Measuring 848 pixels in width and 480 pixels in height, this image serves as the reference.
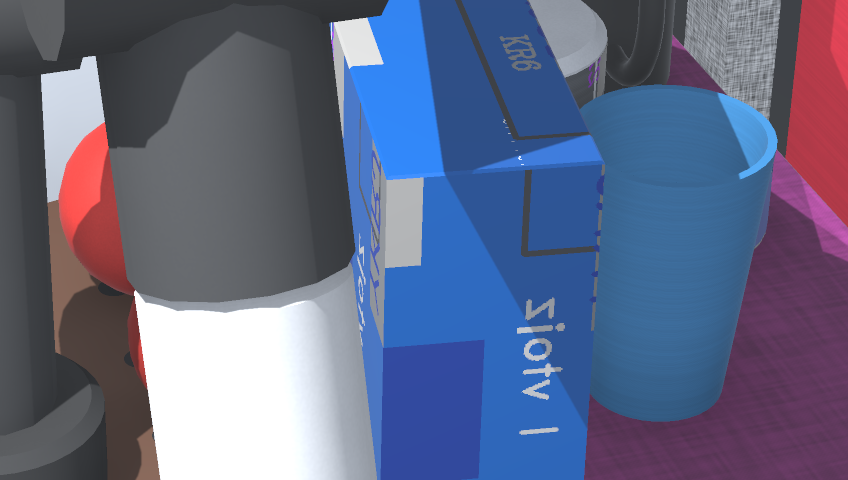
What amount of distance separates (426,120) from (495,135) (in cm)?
2.0

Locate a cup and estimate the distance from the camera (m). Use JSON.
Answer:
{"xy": [673, 243], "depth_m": 0.911}

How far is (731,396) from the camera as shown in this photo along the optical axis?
3.186 feet

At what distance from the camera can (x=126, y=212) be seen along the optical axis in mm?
508

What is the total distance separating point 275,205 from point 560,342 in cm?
31.0

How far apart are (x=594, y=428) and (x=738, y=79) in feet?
4.920

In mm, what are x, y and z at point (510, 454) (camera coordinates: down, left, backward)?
(61, -25, -819)

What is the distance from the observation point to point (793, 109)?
1645mm

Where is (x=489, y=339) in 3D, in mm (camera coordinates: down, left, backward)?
(28, -18, -796)

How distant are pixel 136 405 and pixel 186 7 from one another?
485 millimetres

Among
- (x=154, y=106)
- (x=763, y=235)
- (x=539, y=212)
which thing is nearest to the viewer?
(x=154, y=106)

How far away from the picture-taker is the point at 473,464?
2.685ft

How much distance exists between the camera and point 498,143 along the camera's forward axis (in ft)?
2.556

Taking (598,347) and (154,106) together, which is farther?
(598,347)

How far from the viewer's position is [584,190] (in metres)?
0.776

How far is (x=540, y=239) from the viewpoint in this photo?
782 millimetres

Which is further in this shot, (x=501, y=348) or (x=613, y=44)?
(x=613, y=44)

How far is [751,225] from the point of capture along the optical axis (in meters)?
0.923
